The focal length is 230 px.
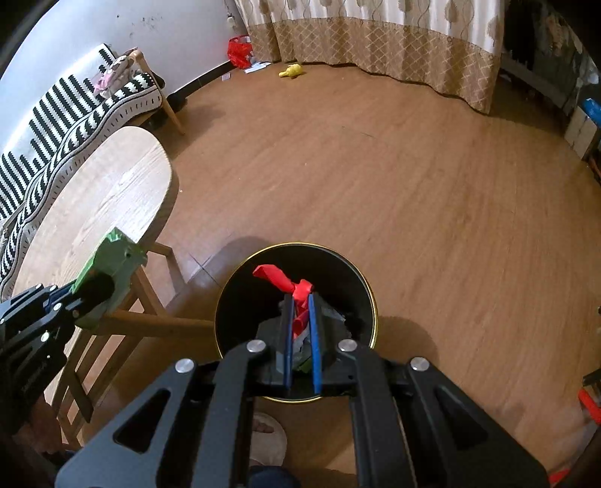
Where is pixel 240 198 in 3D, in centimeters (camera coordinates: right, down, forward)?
(-21.7, -16.9, 78.5)

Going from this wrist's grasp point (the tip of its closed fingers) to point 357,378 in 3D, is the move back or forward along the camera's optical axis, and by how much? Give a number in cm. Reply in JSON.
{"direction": "back", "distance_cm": 6.7}

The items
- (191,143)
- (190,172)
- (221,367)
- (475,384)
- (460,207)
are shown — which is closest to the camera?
(221,367)

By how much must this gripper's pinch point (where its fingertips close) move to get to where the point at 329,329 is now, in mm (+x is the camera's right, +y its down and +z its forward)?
(10, -2, -40)

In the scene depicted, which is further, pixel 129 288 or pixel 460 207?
pixel 460 207

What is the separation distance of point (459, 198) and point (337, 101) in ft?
2.563

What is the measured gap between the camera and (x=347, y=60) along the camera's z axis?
4.031ft

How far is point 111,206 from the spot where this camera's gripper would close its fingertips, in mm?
283

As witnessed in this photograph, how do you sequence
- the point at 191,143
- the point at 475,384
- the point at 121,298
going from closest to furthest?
1. the point at 121,298
2. the point at 475,384
3. the point at 191,143

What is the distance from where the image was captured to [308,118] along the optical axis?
0.964 metres

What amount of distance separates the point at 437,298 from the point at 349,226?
321 mm

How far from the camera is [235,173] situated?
2.816 feet

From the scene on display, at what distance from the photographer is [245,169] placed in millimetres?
858

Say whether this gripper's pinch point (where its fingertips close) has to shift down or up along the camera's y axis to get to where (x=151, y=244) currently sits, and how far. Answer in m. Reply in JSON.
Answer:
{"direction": "up", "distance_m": 0.038}

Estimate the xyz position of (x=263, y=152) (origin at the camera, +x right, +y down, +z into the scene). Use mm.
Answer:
(-161, -386, 890)

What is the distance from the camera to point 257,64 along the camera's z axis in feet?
5.179

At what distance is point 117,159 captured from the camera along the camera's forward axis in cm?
29.2

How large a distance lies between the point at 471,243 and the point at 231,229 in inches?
29.96

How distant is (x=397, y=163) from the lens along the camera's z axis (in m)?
0.747

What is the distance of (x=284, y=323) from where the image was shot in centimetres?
9.1

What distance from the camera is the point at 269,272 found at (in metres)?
0.148

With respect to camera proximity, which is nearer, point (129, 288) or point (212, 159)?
point (129, 288)

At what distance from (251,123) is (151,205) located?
40.28 inches

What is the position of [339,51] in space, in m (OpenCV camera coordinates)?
(0.261, -1.374, 1.169)

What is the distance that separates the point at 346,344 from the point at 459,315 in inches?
22.81

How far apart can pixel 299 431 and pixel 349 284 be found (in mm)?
391
